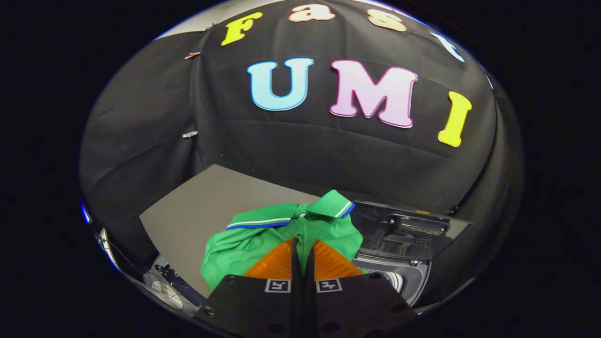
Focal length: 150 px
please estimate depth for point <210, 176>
18.0 in

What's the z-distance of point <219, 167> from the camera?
19.7 in

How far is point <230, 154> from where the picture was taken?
37.7 in

